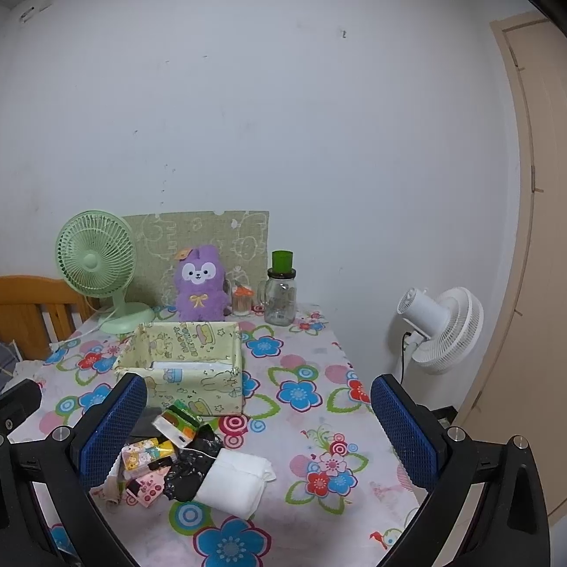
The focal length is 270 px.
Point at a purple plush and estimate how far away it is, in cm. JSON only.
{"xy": [199, 278], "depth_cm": 68.7}
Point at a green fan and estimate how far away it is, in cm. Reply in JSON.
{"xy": [94, 247], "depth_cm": 51.5}
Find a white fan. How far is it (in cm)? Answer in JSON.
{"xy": [446, 323], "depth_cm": 65.3}
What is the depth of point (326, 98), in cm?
59.8
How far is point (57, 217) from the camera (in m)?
0.68
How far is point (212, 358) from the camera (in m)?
0.52
